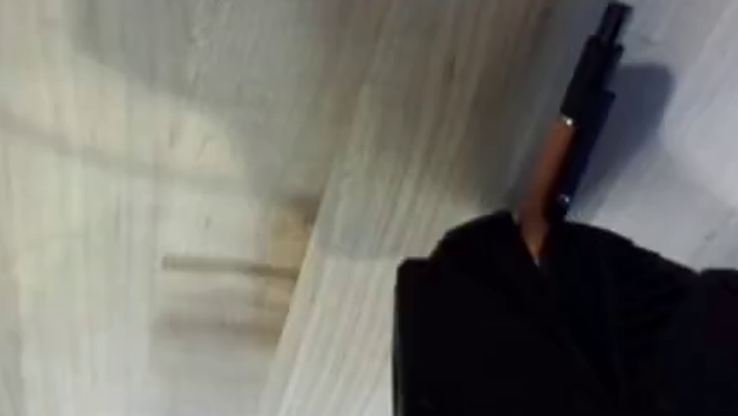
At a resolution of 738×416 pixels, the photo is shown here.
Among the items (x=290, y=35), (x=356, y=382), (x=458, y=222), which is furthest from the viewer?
(x=356, y=382)

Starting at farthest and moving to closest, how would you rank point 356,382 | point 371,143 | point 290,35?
point 356,382 → point 371,143 → point 290,35

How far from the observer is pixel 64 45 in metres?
0.16

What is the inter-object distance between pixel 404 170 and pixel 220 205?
59 mm

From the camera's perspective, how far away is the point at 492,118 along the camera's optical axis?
0.609 ft

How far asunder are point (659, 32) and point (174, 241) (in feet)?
0.53

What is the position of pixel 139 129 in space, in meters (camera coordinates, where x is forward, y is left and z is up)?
(0.181, 0.065, 0.023)

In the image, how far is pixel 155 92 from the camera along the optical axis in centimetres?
17.4

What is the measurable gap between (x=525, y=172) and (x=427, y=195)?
32 mm

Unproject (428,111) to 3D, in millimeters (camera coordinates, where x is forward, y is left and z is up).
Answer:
(183, -17, 28)

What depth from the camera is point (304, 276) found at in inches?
8.80

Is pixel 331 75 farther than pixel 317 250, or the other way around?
pixel 317 250

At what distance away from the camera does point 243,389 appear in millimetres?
263

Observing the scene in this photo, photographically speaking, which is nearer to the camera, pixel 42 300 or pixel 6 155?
pixel 6 155

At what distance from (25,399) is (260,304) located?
10.9cm

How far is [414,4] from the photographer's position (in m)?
0.16

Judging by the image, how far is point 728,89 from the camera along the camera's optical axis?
7.26 inches

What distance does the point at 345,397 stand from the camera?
271mm

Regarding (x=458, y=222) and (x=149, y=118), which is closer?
(x=149, y=118)

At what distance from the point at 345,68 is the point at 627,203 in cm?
10.8

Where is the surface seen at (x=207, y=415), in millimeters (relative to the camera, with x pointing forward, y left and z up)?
(272, 69, -88)

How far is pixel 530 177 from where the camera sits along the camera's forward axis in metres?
0.20

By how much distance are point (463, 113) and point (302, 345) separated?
0.381ft
